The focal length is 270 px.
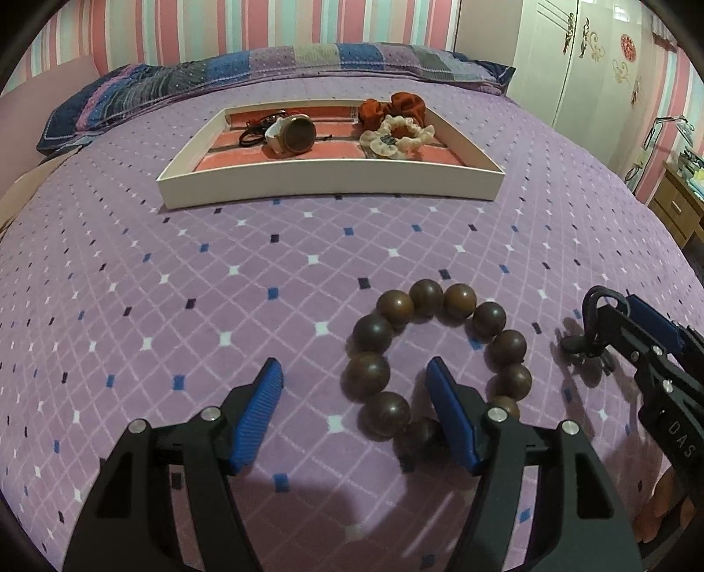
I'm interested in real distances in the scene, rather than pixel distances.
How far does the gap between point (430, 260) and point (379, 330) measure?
0.079m

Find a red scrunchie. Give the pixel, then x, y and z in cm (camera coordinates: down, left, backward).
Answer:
(391, 105), at (-24.7, -5.3, -30.3)

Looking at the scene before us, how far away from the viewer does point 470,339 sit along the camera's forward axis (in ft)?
0.448

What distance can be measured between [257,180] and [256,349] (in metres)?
0.143

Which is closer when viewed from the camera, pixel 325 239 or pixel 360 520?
pixel 360 520

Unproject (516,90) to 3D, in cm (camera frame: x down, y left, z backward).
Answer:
(-95.5, -79.5, -86.1)

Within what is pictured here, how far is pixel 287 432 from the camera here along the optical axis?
4.02 inches

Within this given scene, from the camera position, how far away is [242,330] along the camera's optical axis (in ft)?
0.439

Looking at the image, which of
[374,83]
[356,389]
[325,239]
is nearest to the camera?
[356,389]

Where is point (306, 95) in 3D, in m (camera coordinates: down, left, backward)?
(-0.438, 0.103, -0.497)

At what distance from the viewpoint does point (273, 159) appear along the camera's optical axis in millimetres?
264

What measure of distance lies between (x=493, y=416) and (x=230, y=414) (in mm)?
77

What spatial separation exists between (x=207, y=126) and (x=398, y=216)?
11.15 inches

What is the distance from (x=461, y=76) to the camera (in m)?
0.832

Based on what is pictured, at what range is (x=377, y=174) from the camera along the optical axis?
21.2 cm

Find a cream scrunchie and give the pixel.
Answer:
(400, 136)

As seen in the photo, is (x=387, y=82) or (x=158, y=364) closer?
(x=158, y=364)

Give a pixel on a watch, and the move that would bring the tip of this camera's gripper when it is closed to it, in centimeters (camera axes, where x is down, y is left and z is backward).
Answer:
[295, 133], offset (-20.0, 6.1, -12.1)

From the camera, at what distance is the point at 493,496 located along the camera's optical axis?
1.49 inches

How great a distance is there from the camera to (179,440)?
0.054 m
